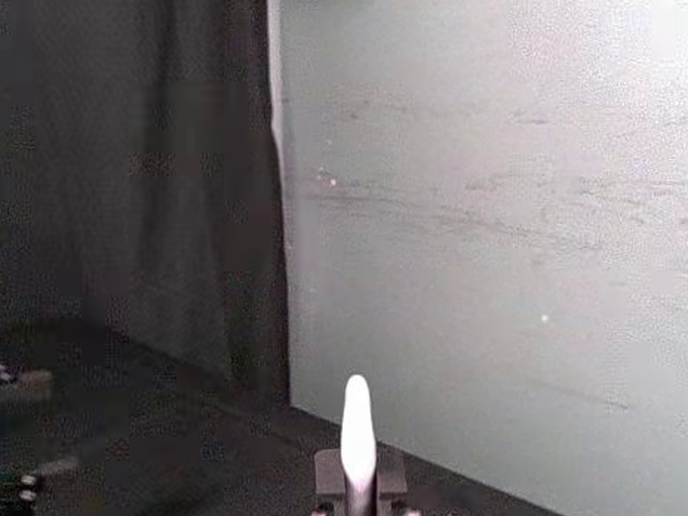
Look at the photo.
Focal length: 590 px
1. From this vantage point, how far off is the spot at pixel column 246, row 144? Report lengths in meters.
0.858 m.
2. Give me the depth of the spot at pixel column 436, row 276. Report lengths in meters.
0.799 m.
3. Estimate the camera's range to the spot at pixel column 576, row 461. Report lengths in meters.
0.746 m.
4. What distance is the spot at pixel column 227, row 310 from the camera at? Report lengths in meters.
0.918 m.
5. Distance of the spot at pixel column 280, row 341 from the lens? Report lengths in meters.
0.938 m.
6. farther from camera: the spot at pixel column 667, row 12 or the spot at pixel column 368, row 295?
The spot at pixel column 368, row 295.
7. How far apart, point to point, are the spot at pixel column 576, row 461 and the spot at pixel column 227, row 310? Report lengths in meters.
0.533 m.
